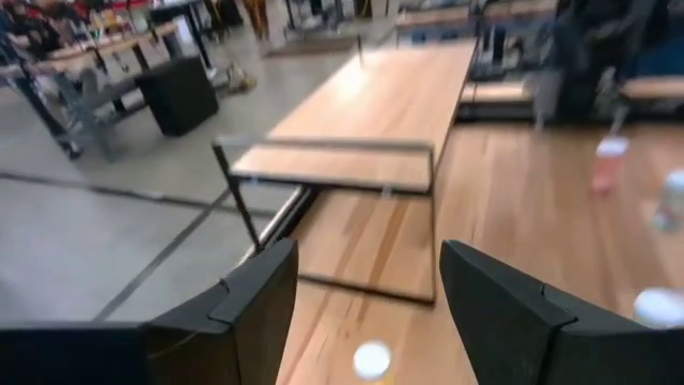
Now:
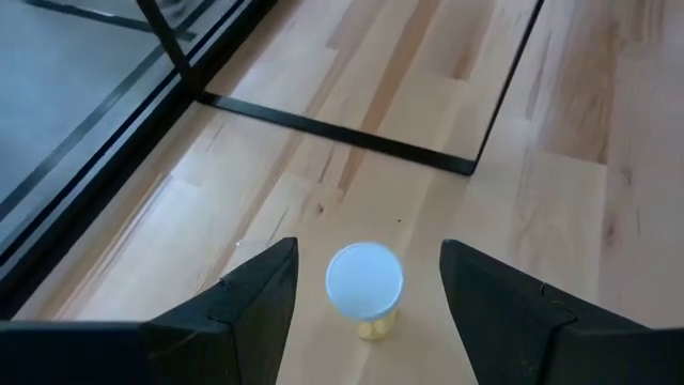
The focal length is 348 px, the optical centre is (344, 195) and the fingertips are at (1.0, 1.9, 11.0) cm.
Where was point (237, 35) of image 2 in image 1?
[288, 231]
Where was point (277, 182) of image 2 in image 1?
[320, 320]
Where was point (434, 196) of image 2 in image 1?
[413, 323]
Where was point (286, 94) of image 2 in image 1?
[322, 265]
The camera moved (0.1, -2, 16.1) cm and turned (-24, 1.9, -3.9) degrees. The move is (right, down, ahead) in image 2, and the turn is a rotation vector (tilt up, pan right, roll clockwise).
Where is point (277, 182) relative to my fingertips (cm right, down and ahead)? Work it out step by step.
Same point in image 1: (320, 320)
Lens distortion: small
Corrected for the turn = (320, 320) rotated by (24, -1.9, 3.9) degrees = (307, 167)
Disparity in x = 307 - 277 = 30 px
Pixels from centre = 307 - 344 = -37 px
Depth = (focal length * move right - pixels from centre * move ahead) / disparity = (348 * 0.1 - (-37) * 16.1) / 30 = (34.8 - (-595.7)) / 30 = 630.5 / 30 = 21.0 cm
Right of the camera = (x - centre x) * depth / focal length = (277 - 344) * 21.0 / 348 = -4.0 cm
Down from the camera = (y - centre y) * depth / focal length = (182 - 195) * 21.0 / 348 = -0.8 cm
Offset = (right, down, depth) - fingertips = (-4.0, -0.8, 21.0) - (1.0, 1.9, 11.0) = (-5.0, -2.7, 10.0) cm
Is that point where the fingertips would close? no
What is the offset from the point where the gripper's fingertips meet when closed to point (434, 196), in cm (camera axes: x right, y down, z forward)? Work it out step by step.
Same point in image 1: (413, 323)
Lens distortion: small
Corrected for the turn = (413, 323) rotated by (24, -1.9, 3.9) degrees = (394, 175)
Disparity in x = 394 - 434 = -40 px
Pixels from centre = 394 - 344 = 50 px
Depth = (focal length * move right - pixels from centre * move ahead) / disparity = (348 * 0.1 - 50 * 16.1) / (-40) = (34.8 - 805) / (-40) = -770.2 / (-40) = 19.3 cm
Right of the camera = (x - centre x) * depth / focal length = (434 - 344) * 19.3 / 348 = 5.0 cm
Down from the camera = (y - centre y) * depth / focal length = (196 - 195) * 19.3 / 348 = 0.1 cm
Offset = (right, down, depth) - fingertips = (5.0, 0.1, 19.3) - (1.0, 1.9, 11.0) = (4.0, -1.8, 8.3) cm
Is that point where the fingertips would close? no
